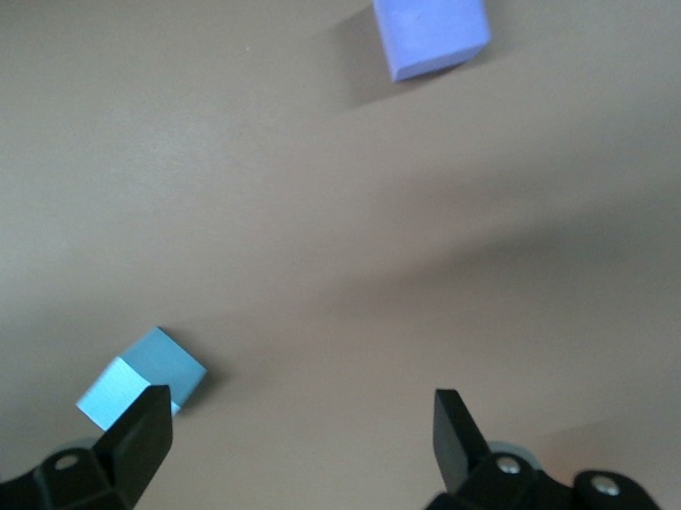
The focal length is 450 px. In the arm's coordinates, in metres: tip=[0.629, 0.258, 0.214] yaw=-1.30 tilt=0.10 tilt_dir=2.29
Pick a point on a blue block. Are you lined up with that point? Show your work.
Blue block: pixel (429, 6)
Spot straight below the gripper: (343, 264)
Offset right in the image ≈ 0.059 m
Offset up in the image ≈ 0.181 m
Image right, in the arm's axes = (cos(yaw), sin(yaw)) = (cos(-1.30), sin(-1.30)) = (0.267, -0.964)
Image up, in the arm's axes = (-sin(yaw), cos(yaw)) = (0.964, 0.267)
Move = offset right × image right + offset up × image up = 0.059 × (0.267, -0.964) + 0.181 × (0.964, 0.267) = (0.190, -0.009) m
New position = tip + move = (0.629, 0.258) + (0.190, -0.009) = (0.819, 0.249) m
Length of the move = √(0.190² + (-0.009)²) = 0.190 m
Lined up (within 0.02 m)? 0.190 ≥ 0.02, so no
